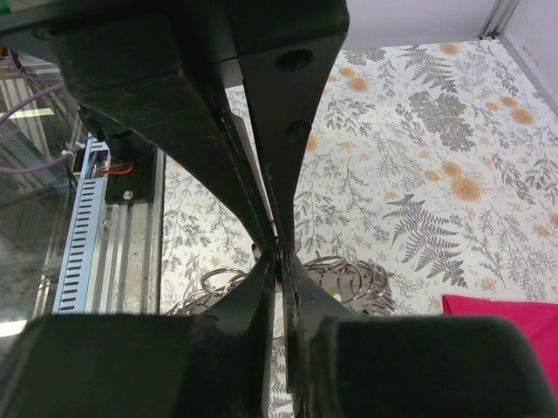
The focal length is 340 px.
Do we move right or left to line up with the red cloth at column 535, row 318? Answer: Right.
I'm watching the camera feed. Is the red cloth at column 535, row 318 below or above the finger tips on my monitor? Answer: In the photo, the red cloth at column 535, row 318 is below the finger tips.
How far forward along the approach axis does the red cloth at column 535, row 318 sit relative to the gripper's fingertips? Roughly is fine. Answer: The red cloth at column 535, row 318: 9 centimeters.
